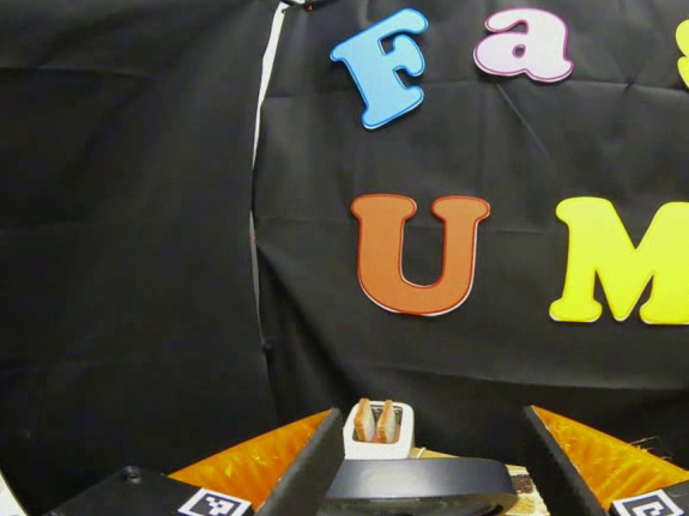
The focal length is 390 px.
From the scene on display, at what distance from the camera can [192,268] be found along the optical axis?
33.74 inches

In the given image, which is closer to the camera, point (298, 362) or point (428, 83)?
point (428, 83)

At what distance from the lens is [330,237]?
908mm

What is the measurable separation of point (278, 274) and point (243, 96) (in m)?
0.538

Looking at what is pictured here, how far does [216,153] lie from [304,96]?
28.8 centimetres

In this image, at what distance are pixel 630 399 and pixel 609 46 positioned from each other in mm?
880

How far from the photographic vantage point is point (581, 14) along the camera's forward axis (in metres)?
0.567

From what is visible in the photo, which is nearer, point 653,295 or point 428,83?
point 653,295

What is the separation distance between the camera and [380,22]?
822mm

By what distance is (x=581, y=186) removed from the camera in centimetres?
62.5

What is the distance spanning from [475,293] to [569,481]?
0.697 metres

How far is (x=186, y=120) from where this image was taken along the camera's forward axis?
0.806 m

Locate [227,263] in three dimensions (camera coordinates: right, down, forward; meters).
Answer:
(-0.297, 0.017, 0.929)

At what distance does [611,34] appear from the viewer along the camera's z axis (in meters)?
0.540

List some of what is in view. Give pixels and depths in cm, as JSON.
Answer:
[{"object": "white toaster", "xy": [379, 429], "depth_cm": 56.7}]

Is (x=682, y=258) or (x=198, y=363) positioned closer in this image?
(x=682, y=258)

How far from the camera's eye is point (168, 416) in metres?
0.784

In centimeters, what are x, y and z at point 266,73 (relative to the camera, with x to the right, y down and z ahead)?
(-25.8, -58.6, 97.1)
